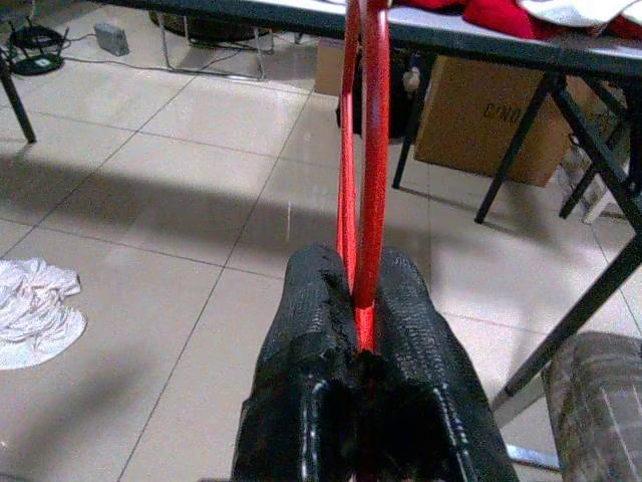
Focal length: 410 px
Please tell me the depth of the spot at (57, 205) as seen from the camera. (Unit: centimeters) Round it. I'd estimate 117 centimeters.
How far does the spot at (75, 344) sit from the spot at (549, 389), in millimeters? ~919 millimeters
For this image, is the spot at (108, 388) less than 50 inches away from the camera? yes
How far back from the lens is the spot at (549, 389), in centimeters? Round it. It's roughly 55 centimeters from the lens.
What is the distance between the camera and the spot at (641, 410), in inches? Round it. I'd estimate 17 inches.
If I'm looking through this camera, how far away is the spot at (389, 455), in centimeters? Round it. That's 6 centimeters.
